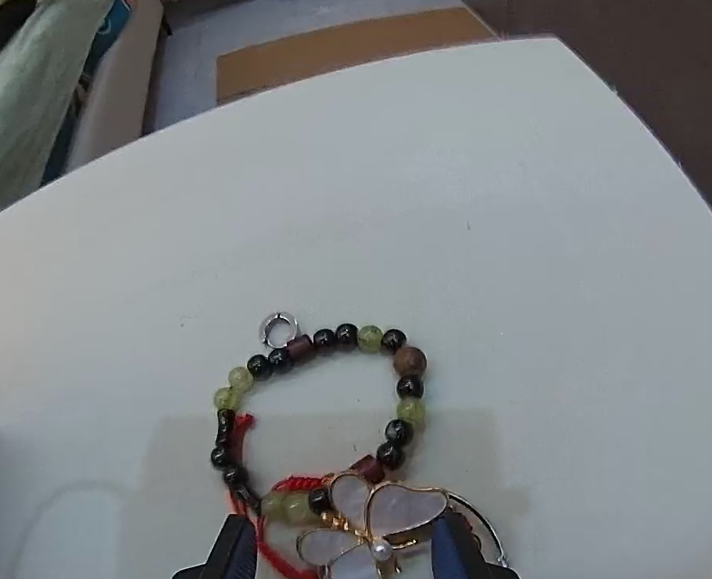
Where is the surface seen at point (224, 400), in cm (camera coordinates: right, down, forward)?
(-4.1, 3.4, 14.5)

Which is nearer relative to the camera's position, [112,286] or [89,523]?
[89,523]

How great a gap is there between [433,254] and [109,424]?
12.7cm

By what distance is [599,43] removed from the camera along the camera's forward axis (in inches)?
26.05

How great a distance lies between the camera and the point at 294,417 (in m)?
0.140

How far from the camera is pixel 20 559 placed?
124mm

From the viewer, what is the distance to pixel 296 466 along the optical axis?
0.431 feet

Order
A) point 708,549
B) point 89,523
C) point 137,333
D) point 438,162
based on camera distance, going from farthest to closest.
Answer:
point 438,162 → point 137,333 → point 89,523 → point 708,549

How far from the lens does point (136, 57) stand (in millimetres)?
905

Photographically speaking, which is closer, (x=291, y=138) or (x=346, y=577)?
(x=346, y=577)

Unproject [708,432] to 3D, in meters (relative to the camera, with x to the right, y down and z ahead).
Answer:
(0.109, 0.036, 0.115)

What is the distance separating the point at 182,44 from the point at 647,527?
5.041ft

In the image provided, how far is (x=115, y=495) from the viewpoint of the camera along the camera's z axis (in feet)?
0.439

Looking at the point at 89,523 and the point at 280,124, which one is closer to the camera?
the point at 89,523

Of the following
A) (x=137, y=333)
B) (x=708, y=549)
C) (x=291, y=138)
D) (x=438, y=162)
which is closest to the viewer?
(x=708, y=549)

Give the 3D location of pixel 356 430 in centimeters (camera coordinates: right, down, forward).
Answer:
(0.0, 4.1, 13.5)

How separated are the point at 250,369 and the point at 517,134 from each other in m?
0.144

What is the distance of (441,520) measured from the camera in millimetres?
104

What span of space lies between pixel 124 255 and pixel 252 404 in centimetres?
9.6

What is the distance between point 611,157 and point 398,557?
0.569 ft

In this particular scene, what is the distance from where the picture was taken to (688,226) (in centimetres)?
15.5

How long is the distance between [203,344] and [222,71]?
3.770 ft

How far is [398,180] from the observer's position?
0.185 meters
